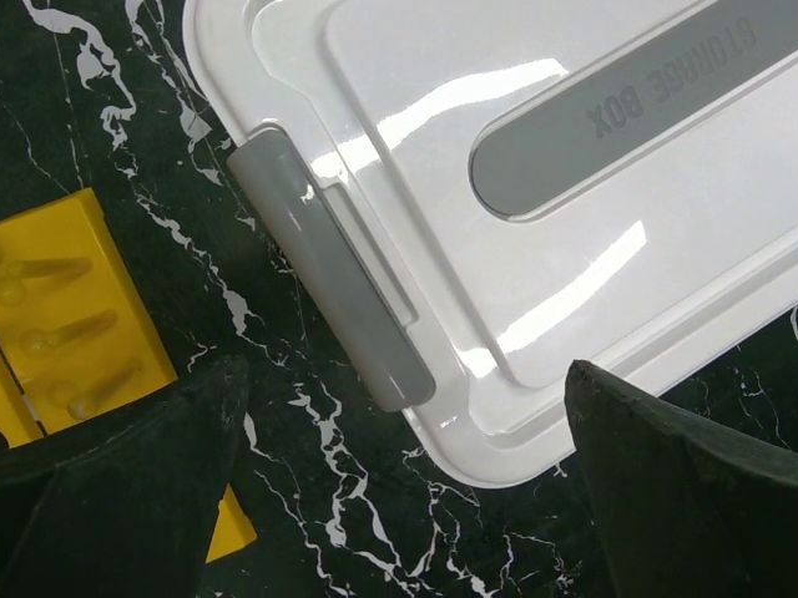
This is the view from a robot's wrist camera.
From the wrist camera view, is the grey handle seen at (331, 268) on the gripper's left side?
Yes
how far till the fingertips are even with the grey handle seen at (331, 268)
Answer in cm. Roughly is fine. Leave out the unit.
4
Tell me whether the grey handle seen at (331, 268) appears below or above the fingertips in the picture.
Above
